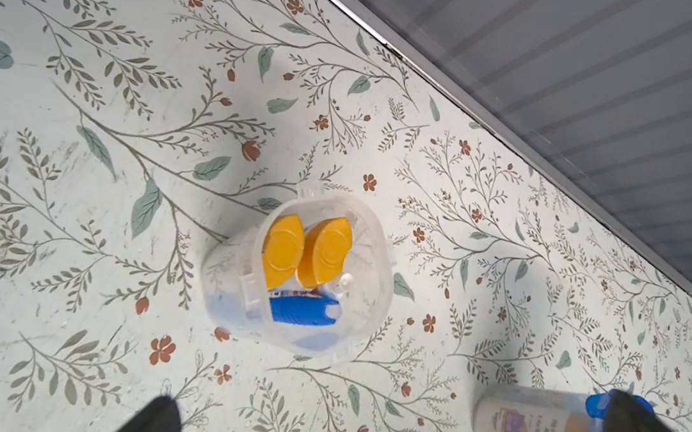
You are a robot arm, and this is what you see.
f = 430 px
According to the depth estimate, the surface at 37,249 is 287mm from the camera.
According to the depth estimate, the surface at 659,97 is 434mm from the camera.
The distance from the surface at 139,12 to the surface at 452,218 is 339mm.
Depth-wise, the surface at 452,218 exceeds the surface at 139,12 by 129mm.
